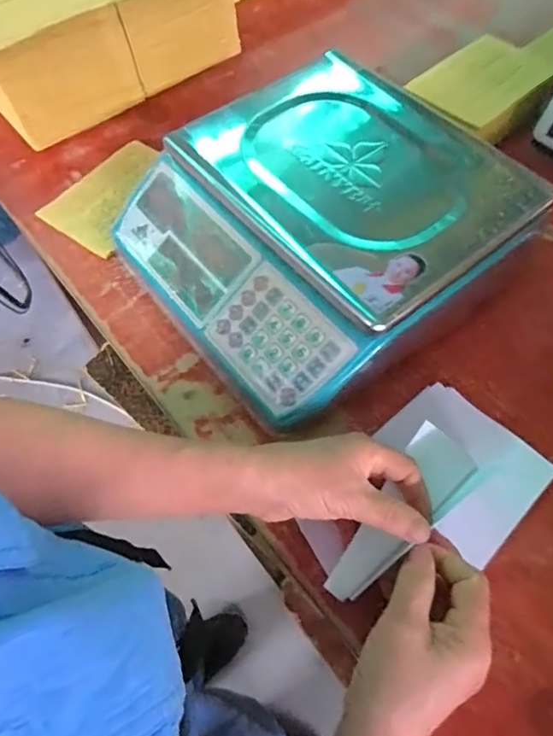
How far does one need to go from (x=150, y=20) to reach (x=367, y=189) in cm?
37.7

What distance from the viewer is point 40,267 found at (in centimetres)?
149.1

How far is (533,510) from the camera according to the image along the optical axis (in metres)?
0.41

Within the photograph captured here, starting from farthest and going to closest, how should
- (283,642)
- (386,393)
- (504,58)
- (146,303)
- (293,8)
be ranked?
(283,642)
(293,8)
(504,58)
(146,303)
(386,393)

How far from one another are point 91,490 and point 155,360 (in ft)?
0.61

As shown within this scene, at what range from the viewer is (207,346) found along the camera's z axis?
46.2 centimetres

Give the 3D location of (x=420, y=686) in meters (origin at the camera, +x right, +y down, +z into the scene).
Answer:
(0.081, 0.179, 0.284)

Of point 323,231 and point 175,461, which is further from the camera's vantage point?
point 323,231

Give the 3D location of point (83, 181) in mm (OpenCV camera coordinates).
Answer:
(-229, -221, 606)

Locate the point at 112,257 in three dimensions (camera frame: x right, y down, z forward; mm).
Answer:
(-177, -119, 551)

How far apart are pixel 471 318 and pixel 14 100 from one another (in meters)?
0.57

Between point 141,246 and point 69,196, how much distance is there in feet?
0.51

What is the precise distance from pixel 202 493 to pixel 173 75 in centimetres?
59.1

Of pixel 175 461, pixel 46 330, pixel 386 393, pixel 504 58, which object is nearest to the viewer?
pixel 175 461

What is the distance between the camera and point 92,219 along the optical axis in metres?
0.57

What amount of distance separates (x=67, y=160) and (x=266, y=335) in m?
0.40

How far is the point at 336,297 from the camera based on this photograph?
0.41 metres

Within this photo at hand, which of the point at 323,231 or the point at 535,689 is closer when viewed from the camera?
the point at 535,689

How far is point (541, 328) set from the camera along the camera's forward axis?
0.49m

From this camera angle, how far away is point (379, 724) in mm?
282

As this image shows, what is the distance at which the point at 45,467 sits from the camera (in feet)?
1.06

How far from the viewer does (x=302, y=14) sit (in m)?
0.83
